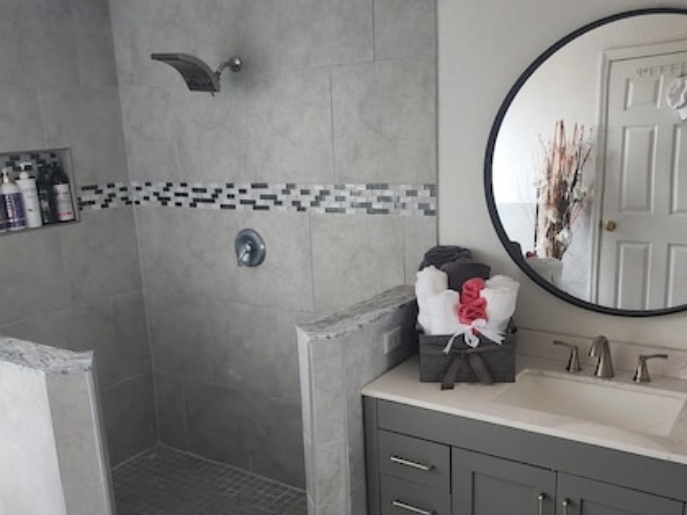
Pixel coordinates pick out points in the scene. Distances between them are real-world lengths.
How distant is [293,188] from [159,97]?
0.85 meters

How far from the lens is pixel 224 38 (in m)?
3.00

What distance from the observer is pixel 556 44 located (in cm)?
227

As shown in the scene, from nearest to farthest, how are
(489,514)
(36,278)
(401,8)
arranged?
(489,514) < (401,8) < (36,278)

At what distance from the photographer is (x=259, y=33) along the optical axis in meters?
2.90

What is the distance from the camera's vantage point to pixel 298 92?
9.33ft

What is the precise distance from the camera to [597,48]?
7.22ft

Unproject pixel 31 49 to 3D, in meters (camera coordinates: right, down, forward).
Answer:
(-1.35, -0.90, 3.02)

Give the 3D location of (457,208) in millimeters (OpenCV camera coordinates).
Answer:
(409, -174, 2551)

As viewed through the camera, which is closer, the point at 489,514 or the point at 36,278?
the point at 489,514

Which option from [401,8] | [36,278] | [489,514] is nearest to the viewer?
[489,514]

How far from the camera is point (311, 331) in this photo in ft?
6.89

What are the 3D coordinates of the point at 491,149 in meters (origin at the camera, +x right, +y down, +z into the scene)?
(0.50, -0.36, 2.42)

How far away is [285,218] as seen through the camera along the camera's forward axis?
299 centimetres

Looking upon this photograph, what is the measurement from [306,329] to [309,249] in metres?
0.87

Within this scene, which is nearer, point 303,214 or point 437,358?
point 437,358

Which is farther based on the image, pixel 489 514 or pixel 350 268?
pixel 350 268

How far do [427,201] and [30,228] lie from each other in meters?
1.76

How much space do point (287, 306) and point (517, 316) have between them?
1.04 metres

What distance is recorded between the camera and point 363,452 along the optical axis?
221 centimetres

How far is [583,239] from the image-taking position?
228cm

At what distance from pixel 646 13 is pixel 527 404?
47.2 inches

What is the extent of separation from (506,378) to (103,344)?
6.74 feet
